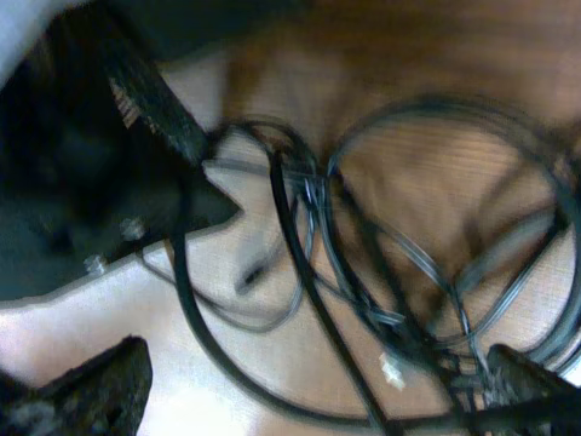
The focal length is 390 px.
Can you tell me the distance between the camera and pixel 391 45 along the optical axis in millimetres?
137

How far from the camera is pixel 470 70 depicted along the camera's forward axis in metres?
0.127

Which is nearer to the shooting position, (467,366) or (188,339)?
(467,366)

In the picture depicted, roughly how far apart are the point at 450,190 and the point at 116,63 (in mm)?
126

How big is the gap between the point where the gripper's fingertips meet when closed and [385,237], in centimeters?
8.1

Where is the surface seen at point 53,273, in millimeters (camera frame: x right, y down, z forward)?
(-69, 16, 120)

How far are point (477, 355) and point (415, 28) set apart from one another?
0.132 metres

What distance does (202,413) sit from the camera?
0.914 feet

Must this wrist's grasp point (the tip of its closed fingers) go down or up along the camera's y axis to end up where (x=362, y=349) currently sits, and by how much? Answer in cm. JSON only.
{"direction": "down", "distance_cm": 3.0}

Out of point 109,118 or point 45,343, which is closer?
point 109,118

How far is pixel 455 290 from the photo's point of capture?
156mm

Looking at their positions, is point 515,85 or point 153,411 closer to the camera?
point 515,85

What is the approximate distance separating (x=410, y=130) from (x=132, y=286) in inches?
8.16

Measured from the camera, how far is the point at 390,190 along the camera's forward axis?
0.510 feet

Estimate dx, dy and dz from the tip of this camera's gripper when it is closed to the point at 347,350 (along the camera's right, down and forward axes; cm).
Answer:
(2.2, 3.2, 10.0)

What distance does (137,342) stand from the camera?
0.091 m

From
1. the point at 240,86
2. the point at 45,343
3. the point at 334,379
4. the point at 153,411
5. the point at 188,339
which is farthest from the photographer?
the point at 45,343

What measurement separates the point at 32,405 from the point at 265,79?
0.138 metres

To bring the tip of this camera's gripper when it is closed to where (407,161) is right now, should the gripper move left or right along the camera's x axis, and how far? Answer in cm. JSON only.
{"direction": "right", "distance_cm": 3.8}

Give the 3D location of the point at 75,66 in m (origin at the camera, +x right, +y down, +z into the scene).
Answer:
(-0.056, -0.040, 0.106)

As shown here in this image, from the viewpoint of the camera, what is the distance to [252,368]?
0.236 meters

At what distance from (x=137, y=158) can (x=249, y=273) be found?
11.0 centimetres

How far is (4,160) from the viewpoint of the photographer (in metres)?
0.089

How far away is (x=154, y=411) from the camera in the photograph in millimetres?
310

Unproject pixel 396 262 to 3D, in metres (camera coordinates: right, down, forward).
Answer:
(0.045, 0.019, 0.165)

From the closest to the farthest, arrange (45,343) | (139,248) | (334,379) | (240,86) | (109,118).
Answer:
(109,118) < (139,248) < (240,86) < (334,379) < (45,343)
